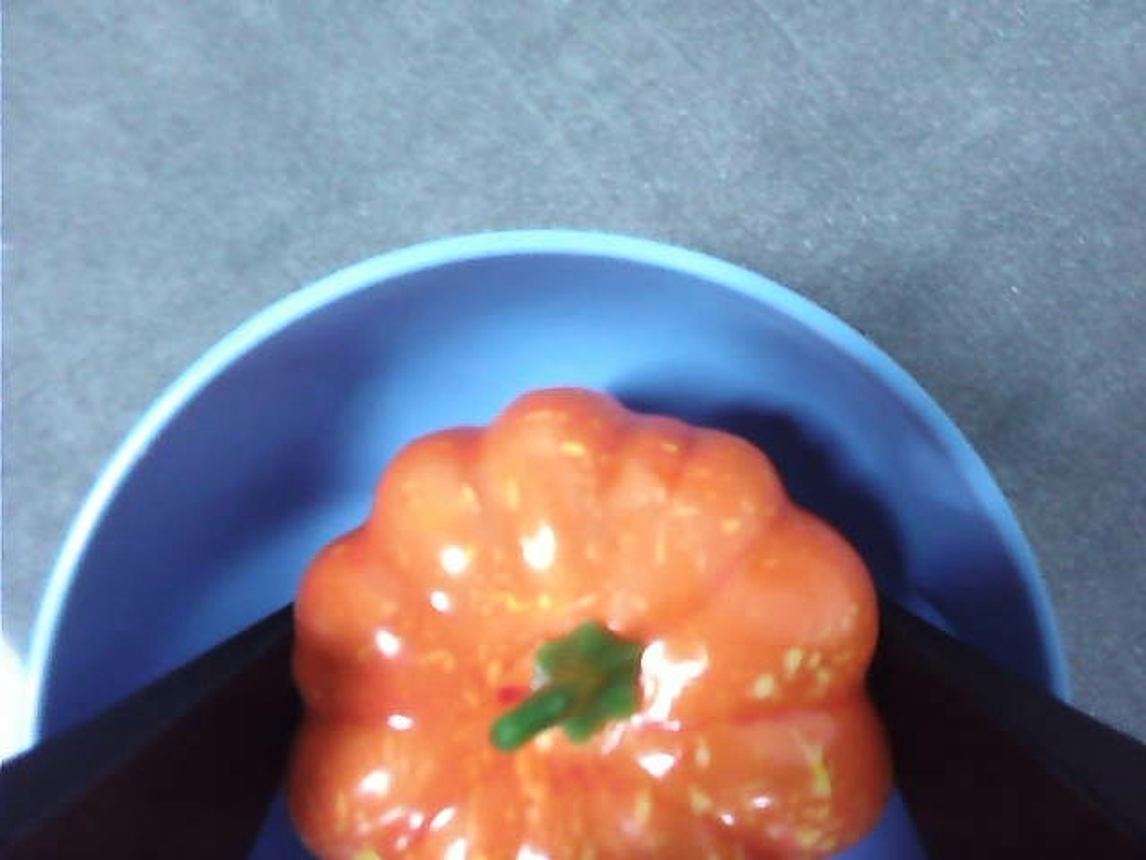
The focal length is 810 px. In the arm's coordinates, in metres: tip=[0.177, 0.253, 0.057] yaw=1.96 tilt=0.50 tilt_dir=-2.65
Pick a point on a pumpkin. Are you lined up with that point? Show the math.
Pumpkin: at (590, 674)
Going straight down, the gripper lands at: (593, 621)
Error right in the picture ≈ 0.001 m
Error up in the picture ≈ -0.003 m
Picture right, in the arm's axes = (cos(yaw), sin(yaw)) = (cos(1.96), sin(1.96)) = (-0.379, 0.925)
Picture up, in the arm's axes = (-sin(yaw), cos(yaw)) = (-0.925, -0.379)
Move = error right × picture right + error up × picture up = 0.001 × (-0.379, 0.925) + (-0.003) × (-0.925, -0.379) = (0.002, 0.002) m
Goal = tip + move = (0.177, 0.253) + (0.002, 0.002) = (0.179, 0.255) m
Distance to move = √(0.002² + 0.002²) = 0.003 m
Lined up (within 0.02 m)? 0.003 < 0.02, so yes
